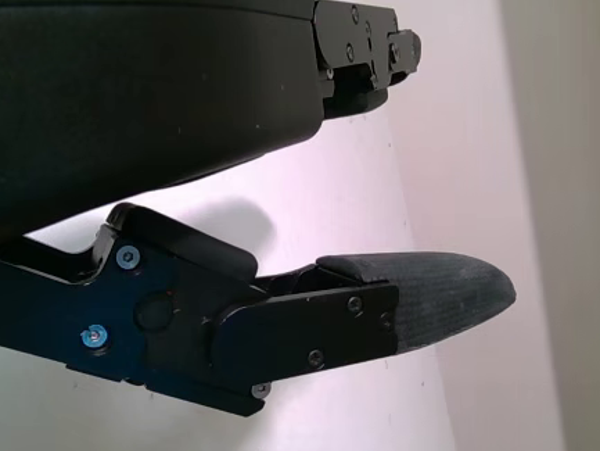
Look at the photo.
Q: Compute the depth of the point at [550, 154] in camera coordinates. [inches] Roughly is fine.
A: 18 in
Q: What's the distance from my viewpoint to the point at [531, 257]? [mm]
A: 482 mm
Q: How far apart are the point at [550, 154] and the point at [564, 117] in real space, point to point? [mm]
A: 31 mm
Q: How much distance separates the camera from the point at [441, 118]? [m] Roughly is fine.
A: 0.48 m
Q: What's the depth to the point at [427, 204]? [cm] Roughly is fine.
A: 51 cm
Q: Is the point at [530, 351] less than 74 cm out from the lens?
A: yep
